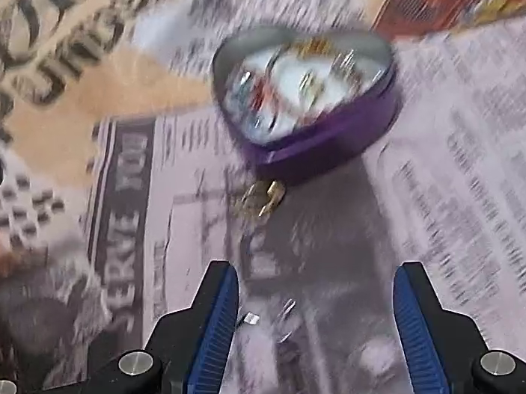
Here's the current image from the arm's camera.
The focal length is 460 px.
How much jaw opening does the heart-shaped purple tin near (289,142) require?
The true width of the heart-shaped purple tin near (289,142) is 8.8 cm.
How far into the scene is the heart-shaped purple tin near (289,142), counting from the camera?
The picture puts the heart-shaped purple tin near (289,142) at a depth of 20.6 cm.
